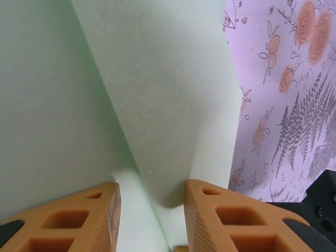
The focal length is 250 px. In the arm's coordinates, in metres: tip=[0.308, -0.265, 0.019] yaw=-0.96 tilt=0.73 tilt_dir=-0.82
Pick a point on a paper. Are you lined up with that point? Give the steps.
Paper: pixel (155, 74)
Spot straight below the gripper: (143, 186)
Error right in the picture ≈ 0.002 m
Error up in the picture ≈ 0.045 m
Picture right, in the arm's axes = (cos(yaw), sin(yaw)) = (cos(-0.96), sin(-0.96)) = (0.574, -0.819)
Picture up, in the arm's axes = (-sin(yaw), cos(yaw)) = (0.819, 0.574)
Move = error right × picture right + error up × picture up = 0.002 × (0.574, -0.819) + 0.045 × (0.819, 0.574) = (0.038, 0.024) m
Target = tip + move = (0.308, -0.265) + (0.038, 0.024) = (0.346, -0.241) m
Distance to move = √(0.038² + 0.024²) = 0.045 m
Lined up (within 0.02 m)? 0.045 ≥ 0.02, so no
